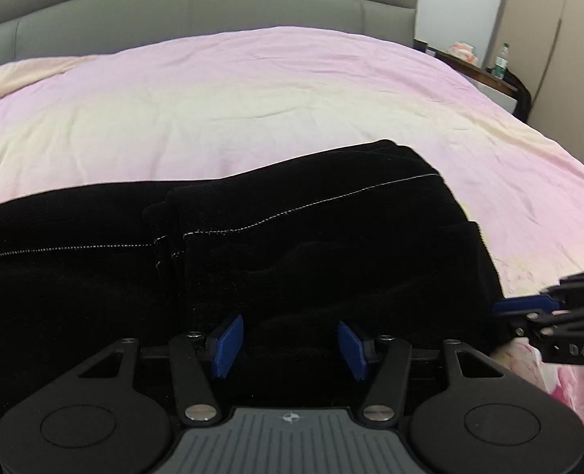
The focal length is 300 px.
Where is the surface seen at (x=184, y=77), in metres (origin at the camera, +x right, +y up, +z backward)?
(-0.221, 0.333, -0.545)

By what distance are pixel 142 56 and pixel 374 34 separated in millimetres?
914

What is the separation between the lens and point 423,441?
4.7cm

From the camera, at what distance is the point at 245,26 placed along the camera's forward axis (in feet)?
2.87

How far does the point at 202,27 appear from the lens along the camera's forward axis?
82.8 cm

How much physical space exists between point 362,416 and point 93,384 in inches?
2.64

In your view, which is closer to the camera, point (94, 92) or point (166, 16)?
point (94, 92)

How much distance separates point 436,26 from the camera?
1.31 metres

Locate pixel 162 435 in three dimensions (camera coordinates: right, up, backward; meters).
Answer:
(-0.027, -0.041, -0.049)

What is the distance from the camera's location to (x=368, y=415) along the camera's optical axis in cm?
5.8

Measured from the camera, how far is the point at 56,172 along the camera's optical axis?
311 millimetres

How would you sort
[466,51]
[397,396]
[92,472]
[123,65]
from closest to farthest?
[92,472] < [397,396] < [123,65] < [466,51]

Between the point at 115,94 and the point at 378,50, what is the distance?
747 millimetres

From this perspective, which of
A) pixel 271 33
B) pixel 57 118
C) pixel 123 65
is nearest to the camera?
pixel 57 118

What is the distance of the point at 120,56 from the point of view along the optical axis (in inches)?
24.35

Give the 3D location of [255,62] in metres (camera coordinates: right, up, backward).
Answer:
(-0.084, 0.418, -0.640)

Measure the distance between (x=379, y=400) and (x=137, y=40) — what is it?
44.51 inches

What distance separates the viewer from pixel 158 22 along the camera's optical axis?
76.6 cm

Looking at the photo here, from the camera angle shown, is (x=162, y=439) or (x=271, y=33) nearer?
(x=162, y=439)

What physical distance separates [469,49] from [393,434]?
1.67 meters

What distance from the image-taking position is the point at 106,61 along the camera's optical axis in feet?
1.95

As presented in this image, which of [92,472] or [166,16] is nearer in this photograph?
[92,472]

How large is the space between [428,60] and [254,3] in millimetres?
626
